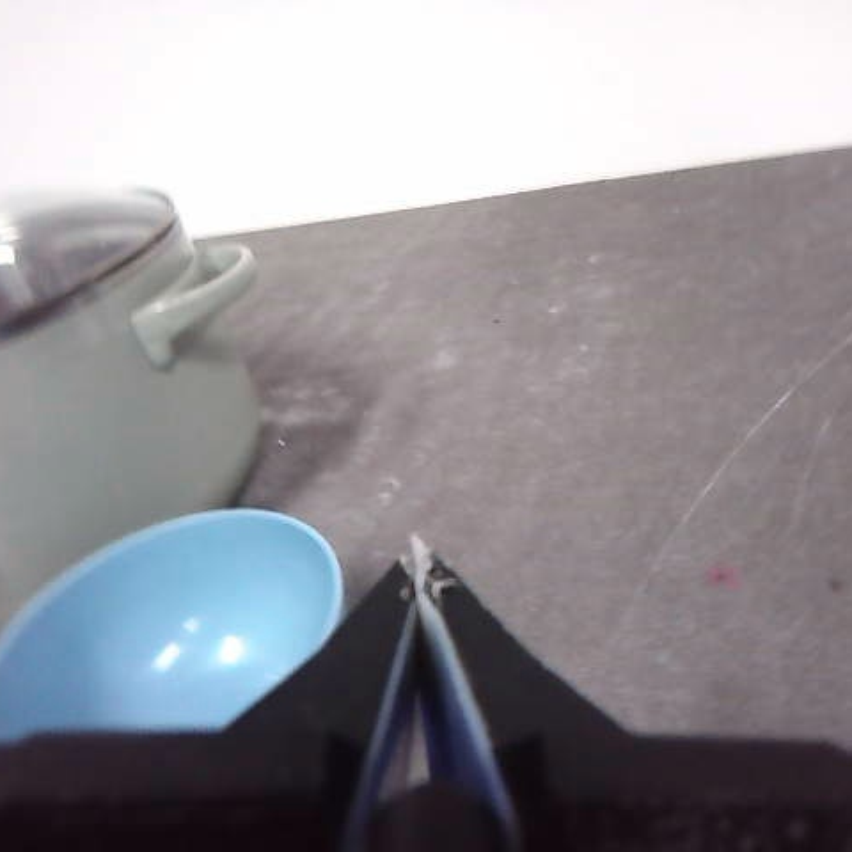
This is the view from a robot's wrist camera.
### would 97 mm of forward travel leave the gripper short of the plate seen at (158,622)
Yes

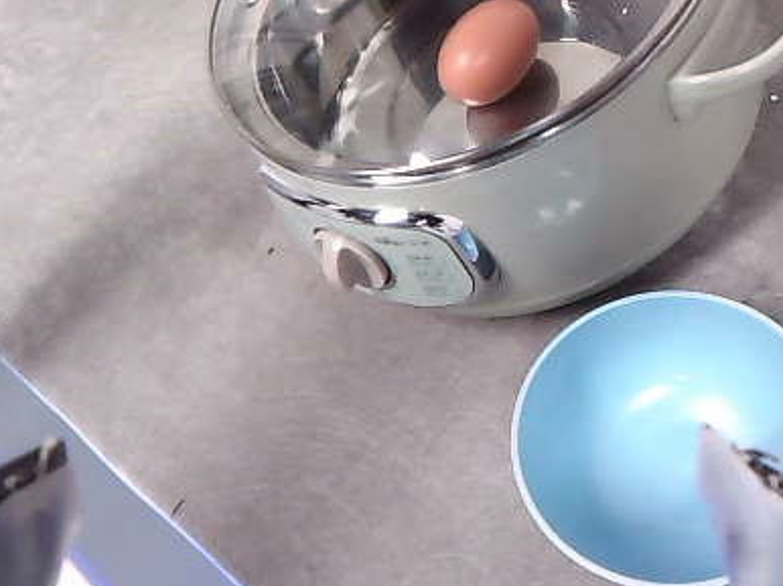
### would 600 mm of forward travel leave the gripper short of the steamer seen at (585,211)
No

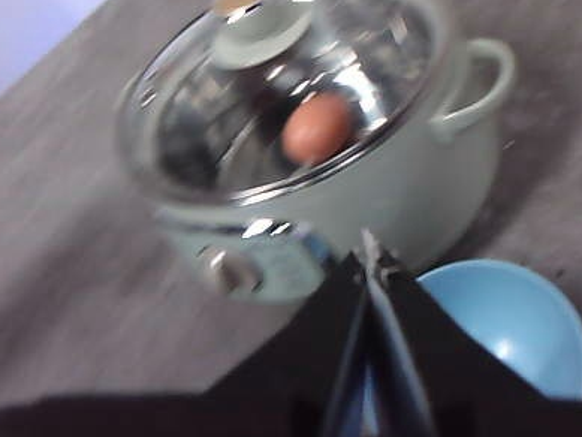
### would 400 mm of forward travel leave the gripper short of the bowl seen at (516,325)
No

